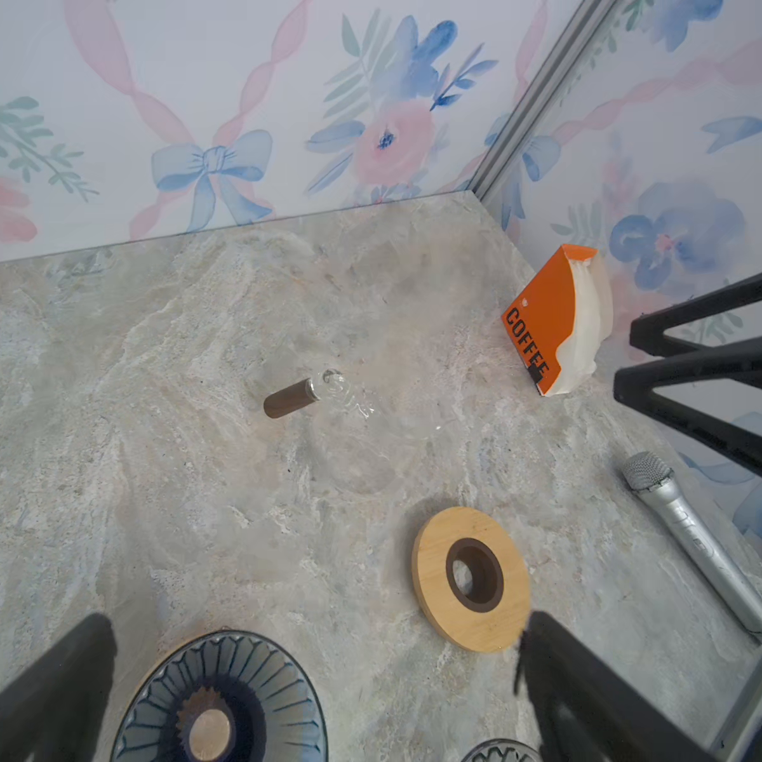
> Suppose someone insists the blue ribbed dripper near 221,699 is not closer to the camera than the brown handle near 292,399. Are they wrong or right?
wrong
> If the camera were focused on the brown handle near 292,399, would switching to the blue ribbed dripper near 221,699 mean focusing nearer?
yes
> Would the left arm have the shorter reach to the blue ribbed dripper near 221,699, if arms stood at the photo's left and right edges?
yes
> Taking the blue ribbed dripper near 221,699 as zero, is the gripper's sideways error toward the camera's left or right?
right
